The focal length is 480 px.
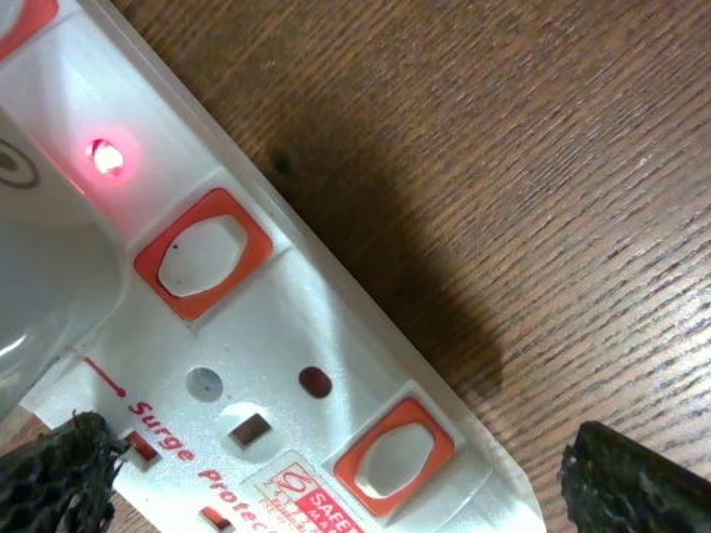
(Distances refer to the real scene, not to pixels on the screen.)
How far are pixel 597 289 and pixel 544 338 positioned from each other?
0.62 inches

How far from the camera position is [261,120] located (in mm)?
101

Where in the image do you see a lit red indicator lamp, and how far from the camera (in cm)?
[105, 154], 8.2 cm

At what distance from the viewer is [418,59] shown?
0.316 feet

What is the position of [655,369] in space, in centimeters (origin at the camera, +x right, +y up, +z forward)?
(6.9, -2.4, 11.1)

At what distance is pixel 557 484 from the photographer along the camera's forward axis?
0.12 m

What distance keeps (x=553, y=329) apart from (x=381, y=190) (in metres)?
0.05

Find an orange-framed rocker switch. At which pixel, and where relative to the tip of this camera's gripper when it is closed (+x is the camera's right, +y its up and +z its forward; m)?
[203, 252], offset (-0.025, 0.037, -0.009)

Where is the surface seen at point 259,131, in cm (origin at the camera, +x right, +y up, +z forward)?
(-2.0, 2.9, 10.2)

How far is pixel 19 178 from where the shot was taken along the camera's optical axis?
0.202 feet

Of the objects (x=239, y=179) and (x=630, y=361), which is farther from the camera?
(x=630, y=361)

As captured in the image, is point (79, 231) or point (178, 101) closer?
point (79, 231)

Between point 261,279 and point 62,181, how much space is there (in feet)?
0.12

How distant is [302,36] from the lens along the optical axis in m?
0.10

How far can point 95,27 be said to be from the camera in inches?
3.20

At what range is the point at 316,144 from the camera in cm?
10.2

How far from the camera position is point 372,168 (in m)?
0.10

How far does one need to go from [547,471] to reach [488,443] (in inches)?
0.96
